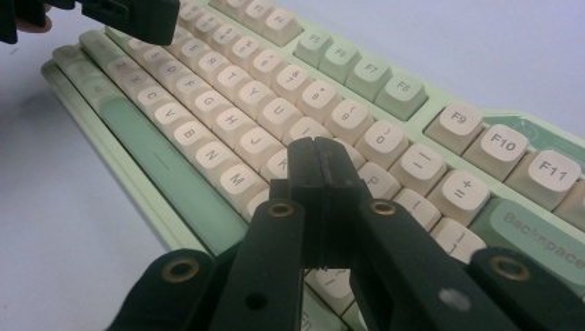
What's the 3D distance pixel (355, 192) to the keyboard seen at (359, 83)? Measure in m. Answer in JSON.
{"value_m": 0.087}

Assess if pixel (79, 228) is at a larger distance from the camera than pixel (184, 32). Answer in JSON.
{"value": false}

closer to camera: the keyboard seen at (359, 83) or pixel (76, 28)? Answer in JSON.
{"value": "keyboard seen at (359, 83)"}

Which is closer to where the photo was taken from, pixel (491, 72) or pixel (355, 192)? Answer in JSON.
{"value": "pixel (355, 192)"}

Pixel (501, 91) closer than 0.38 meters to the lens? Answer in JSON.
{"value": true}

Pixel (286, 163) — depth? Measure in m. Answer in JSON.
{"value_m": 0.132}

